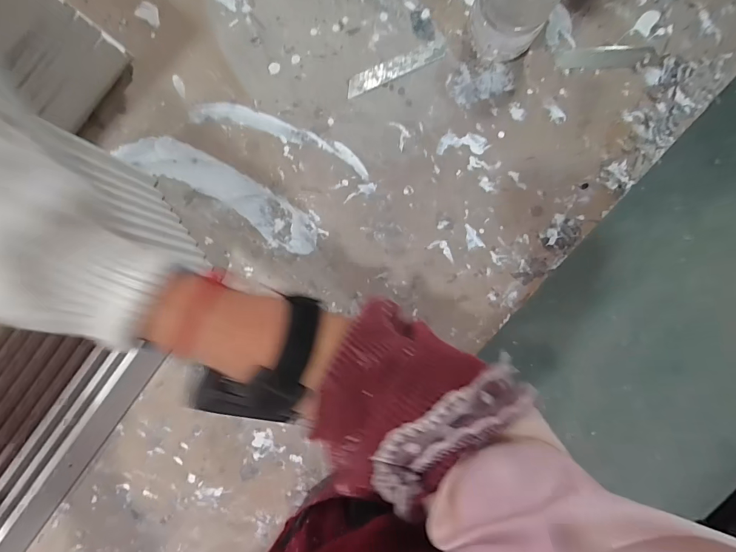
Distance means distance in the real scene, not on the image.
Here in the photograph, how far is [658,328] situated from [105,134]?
154.6 centimetres

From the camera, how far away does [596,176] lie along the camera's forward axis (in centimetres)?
36.4

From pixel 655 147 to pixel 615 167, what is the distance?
42mm

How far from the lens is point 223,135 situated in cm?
36.1

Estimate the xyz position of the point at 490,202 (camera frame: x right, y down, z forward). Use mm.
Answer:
(115, -69, 364)

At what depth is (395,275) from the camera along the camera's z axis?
36.5 centimetres

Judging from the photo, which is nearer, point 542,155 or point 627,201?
point 542,155

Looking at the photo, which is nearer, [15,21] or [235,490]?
[15,21]

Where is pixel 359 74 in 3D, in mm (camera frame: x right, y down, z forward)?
(-8, -187, 359)

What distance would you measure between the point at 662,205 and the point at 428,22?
1.219 meters

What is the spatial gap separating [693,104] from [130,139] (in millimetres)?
527

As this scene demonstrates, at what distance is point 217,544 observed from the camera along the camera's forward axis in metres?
0.380

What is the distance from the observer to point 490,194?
0.363 meters

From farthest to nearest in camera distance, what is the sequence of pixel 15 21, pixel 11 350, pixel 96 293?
pixel 11 350 → pixel 15 21 → pixel 96 293

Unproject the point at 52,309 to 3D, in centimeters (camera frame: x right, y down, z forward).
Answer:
(-12.6, 1.3, 15.5)

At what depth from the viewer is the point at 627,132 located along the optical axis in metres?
0.363

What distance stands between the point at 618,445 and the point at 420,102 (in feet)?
4.603

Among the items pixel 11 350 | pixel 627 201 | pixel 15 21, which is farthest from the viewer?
pixel 627 201

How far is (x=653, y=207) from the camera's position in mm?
1227

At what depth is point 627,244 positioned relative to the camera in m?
1.287

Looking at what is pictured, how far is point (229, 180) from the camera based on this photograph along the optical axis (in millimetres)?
363

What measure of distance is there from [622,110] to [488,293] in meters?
0.212

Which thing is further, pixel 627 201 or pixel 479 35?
pixel 627 201
